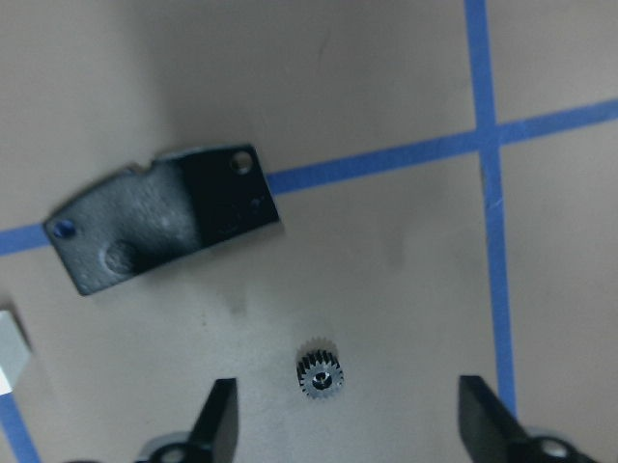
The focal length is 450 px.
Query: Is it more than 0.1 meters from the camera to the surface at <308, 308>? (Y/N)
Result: Y.
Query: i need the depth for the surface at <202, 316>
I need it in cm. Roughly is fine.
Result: Roughly 21 centimeters from the viewpoint.
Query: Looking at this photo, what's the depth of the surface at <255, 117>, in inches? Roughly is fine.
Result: The camera is 7 inches from the surface at <255, 117>.
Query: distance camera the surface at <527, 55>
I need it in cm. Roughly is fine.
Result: 20 centimeters or so.
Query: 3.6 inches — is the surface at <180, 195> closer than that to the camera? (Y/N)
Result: N.
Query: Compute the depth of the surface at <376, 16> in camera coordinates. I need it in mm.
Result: About 188 millimeters from the camera.
